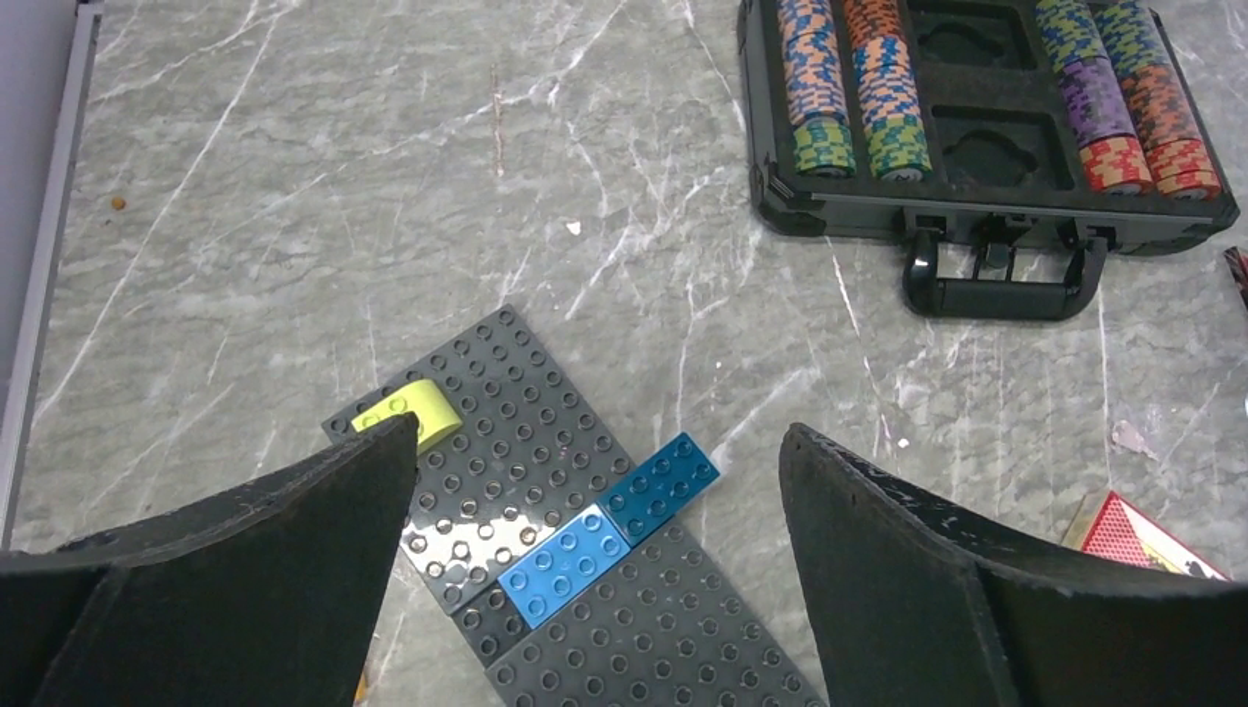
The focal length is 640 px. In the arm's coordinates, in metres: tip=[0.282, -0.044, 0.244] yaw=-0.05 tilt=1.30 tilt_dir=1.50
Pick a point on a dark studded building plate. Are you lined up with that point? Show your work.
Dark studded building plate: at (657, 641)
Going straight down, the gripper lands at: (571, 544)
Error right in the picture ≈ 0.046 m
Error up in the picture ≈ -0.047 m
Picture right, in the arm's axes = (cos(yaw), sin(yaw)) = (cos(-0.05), sin(-0.05)) = (0.999, -0.050)
Picture up, in the arm's axes = (-sin(yaw), cos(yaw)) = (0.050, 0.999)
Move = error right · picture right + error up · picture up = 0.046 · (0.999, -0.050) + (-0.047) · (0.050, 0.999) = (0.044, -0.049) m
New position = tip + move = (0.282, -0.044) + (0.044, -0.049) = (0.326, -0.093) m
Distance to move = √(0.044² + (-0.049)²) = 0.066 m
Lined up (within 0.02 m)? 0.066 ≥ 0.02, so no
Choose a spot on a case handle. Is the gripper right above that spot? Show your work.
Case handle: at (938, 295)
Going straight down, the gripper lands at: (571, 544)
Error right in the picture ≈ 0.235 m
Error up in the picture ≈ 0.166 m
Picture right, in the arm's axes = (cos(yaw), sin(yaw)) = (cos(-0.05), sin(-0.05)) = (0.999, -0.050)
Picture up, in the arm's axes = (-sin(yaw), cos(yaw)) = (0.050, 0.999)
Move = error right · picture right + error up · picture up = 0.235 · (0.999, -0.050) + 0.166 · (0.050, 0.999) = (0.243, 0.154) m
New position = tip + move = (0.282, -0.044) + (0.243, 0.154) = (0.525, 0.110) m
Distance to move = √(0.243² + 0.154²) = 0.288 m
Lined up (within 0.02 m)? 0.288 ≥ 0.02, so no
